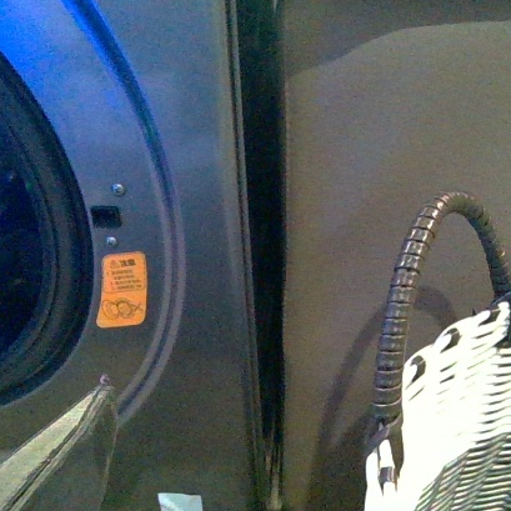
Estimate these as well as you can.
How far must you still advance to be level with the dark handle at 387,394? Report lengths in inches. Round it. 3 in
from the fingertips, is the orange sticker at 124,292 under 5 in away no
I need to know whether the woven basket at 457,500 is less than 10 in from the hand's fingertips. no
How distant is the washing machine at 58,190 from the gripper fingertips? Report lengths in inches. Round it. 11 in
Tell me how to nudge the arm so it's aiming right at the dark handle at 387,394. Report lengths in inches. Round it. 2 in to the right, 3 in down
